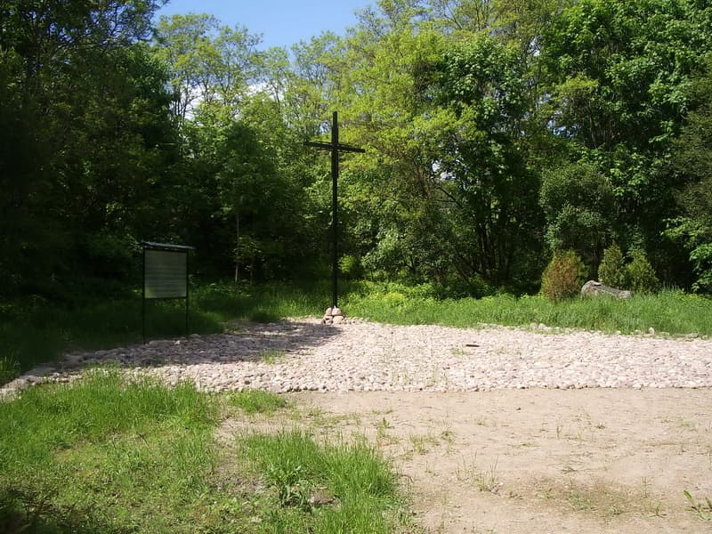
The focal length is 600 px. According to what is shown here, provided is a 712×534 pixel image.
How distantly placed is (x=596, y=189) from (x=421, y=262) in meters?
5.69

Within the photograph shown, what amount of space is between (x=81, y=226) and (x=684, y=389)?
15.0m

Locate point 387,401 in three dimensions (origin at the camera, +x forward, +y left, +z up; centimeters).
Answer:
(655, -34, -147)

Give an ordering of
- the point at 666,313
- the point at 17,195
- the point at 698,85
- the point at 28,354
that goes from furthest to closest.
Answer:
1. the point at 698,85
2. the point at 666,313
3. the point at 17,195
4. the point at 28,354

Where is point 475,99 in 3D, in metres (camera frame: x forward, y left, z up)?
(18.39, -3.66, 5.13)

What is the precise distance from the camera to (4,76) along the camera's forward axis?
10273mm

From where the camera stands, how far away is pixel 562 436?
518 centimetres

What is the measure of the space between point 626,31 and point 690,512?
19.2 m

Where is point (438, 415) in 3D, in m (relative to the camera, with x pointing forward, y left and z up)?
(5.94, -0.81, -1.46)

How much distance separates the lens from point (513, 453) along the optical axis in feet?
15.4

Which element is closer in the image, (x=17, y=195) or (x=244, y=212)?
(x=17, y=195)

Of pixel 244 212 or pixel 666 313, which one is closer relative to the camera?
pixel 666 313

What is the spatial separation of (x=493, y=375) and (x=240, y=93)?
19.2m

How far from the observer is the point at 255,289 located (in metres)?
18.3

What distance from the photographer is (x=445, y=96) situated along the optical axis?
18.5 metres

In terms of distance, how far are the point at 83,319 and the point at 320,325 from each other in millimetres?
4872

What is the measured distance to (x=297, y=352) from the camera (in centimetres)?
965

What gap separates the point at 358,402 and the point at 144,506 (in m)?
3.20

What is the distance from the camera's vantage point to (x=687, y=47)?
18.0 metres

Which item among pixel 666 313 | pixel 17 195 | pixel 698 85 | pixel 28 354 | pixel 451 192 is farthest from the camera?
pixel 451 192

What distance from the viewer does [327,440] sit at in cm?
486

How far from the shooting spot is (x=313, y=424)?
217 inches

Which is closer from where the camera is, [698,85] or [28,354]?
[28,354]
